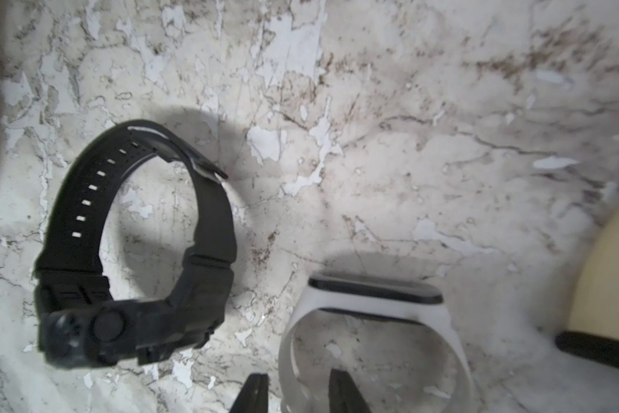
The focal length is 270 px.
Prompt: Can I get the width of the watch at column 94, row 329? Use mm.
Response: 76 mm

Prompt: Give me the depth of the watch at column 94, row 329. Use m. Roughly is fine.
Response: 0.08 m

